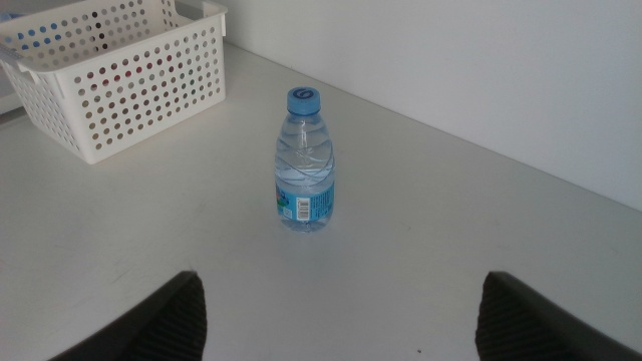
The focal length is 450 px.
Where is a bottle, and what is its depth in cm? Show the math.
Position in the image: (304, 159)
Edges: (275, 159), (333, 159)
Size in pixels = 333 - 275 = 58 px
Real size: about 6.0 cm
Depth = focal length * real size / size in pixels = 450 * 6.0 / 58 = 46.6 cm
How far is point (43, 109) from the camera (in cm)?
56.4
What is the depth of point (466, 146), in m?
0.660
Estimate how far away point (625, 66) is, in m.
0.499
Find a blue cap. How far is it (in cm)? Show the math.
Position in the image: (304, 96)
Edges: (287, 101), (319, 101)
Size in pixels = 319 - 287 = 32 px
Real size: about 3.0 cm
Depth = focal length * real size / size in pixels = 450 * 3.0 / 32 = 42.2 cm
